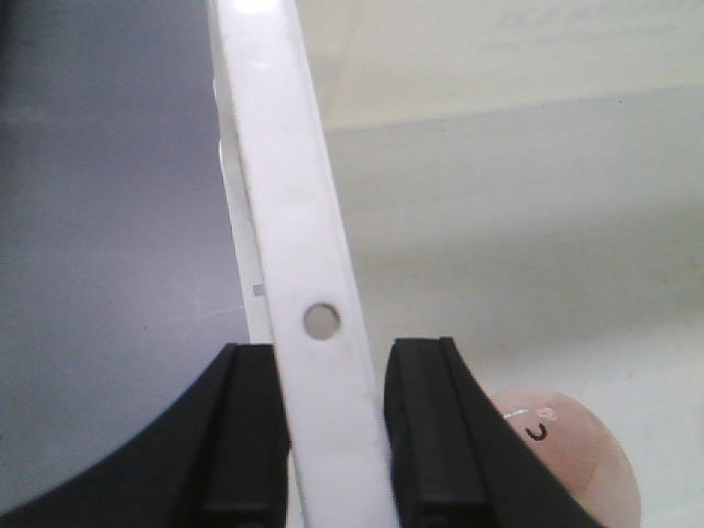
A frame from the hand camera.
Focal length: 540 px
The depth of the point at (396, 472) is 8cm.
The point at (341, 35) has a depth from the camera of 26cm.
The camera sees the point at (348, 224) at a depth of 34cm.
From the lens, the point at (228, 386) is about 9cm away.
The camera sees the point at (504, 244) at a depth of 34cm.
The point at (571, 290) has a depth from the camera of 34cm.
